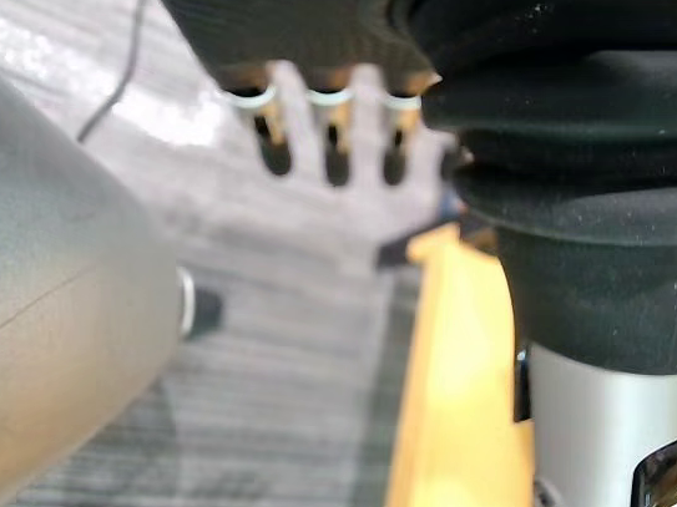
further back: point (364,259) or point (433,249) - point (364,259)
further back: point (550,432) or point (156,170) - point (156,170)
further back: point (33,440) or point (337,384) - point (337,384)
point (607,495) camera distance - 6.4 cm
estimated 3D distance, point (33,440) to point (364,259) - 52.0 cm
